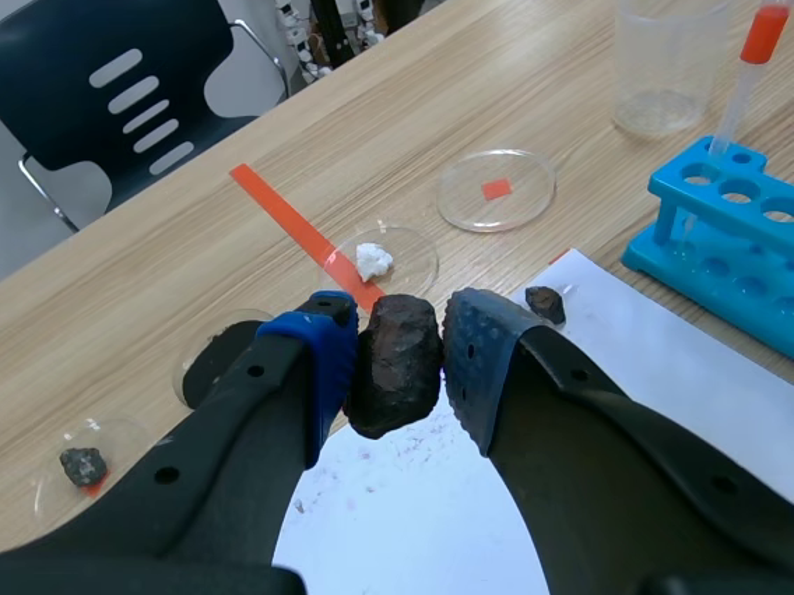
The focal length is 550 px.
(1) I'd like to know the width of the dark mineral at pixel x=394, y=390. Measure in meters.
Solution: 0.021 m
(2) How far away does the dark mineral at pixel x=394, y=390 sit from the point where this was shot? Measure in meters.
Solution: 0.135 m
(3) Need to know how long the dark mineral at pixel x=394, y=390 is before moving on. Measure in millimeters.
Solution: 37 mm
